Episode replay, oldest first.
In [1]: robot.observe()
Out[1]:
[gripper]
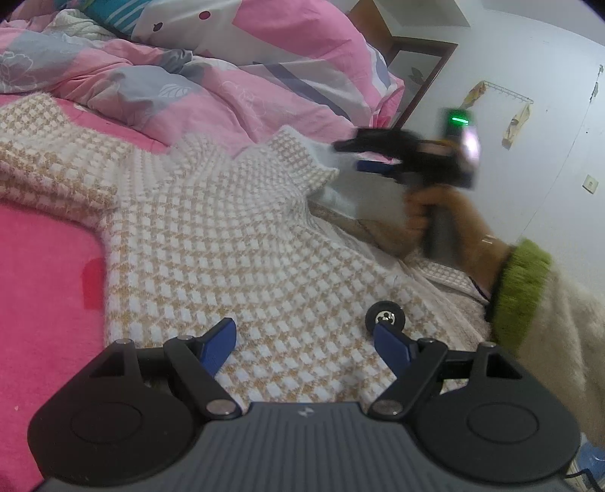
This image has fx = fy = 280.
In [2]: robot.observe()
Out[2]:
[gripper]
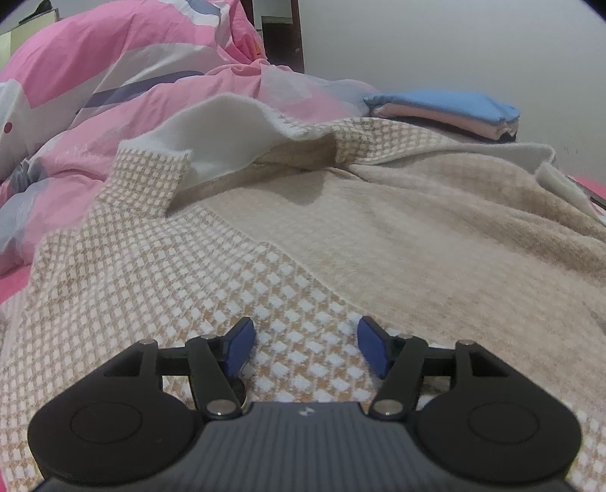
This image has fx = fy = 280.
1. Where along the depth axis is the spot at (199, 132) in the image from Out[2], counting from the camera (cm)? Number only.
32.3
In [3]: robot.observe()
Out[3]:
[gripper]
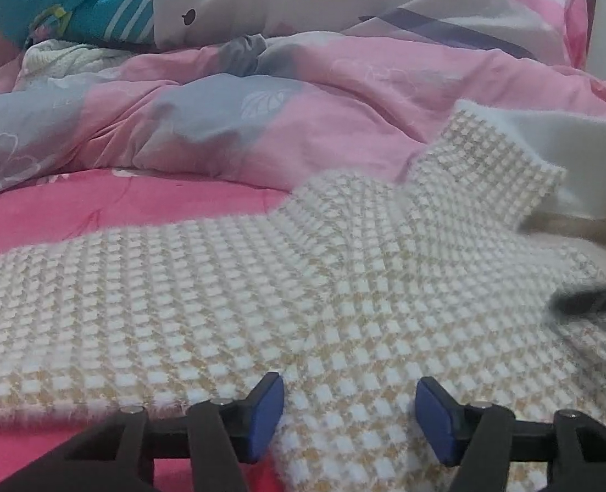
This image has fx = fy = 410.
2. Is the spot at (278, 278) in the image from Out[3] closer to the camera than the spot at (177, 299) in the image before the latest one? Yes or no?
no
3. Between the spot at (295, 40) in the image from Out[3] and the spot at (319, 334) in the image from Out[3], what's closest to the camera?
spot at (319, 334) in the image from Out[3]
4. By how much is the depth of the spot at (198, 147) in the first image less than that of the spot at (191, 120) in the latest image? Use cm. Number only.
10.0
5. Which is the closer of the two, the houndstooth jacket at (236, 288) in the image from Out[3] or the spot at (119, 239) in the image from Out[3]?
houndstooth jacket at (236, 288) in the image from Out[3]
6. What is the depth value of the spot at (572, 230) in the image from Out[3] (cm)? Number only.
35.0
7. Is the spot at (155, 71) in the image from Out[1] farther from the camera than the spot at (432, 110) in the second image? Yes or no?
no
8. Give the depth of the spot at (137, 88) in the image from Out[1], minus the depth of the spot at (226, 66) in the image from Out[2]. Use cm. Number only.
-10.7
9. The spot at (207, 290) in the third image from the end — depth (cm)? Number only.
15.9
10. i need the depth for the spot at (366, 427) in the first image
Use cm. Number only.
5.4
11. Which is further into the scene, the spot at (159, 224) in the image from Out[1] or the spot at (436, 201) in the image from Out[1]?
spot at (436, 201) in the image from Out[1]
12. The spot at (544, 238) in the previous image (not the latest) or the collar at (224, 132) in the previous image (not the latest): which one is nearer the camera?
spot at (544, 238) in the previous image (not the latest)
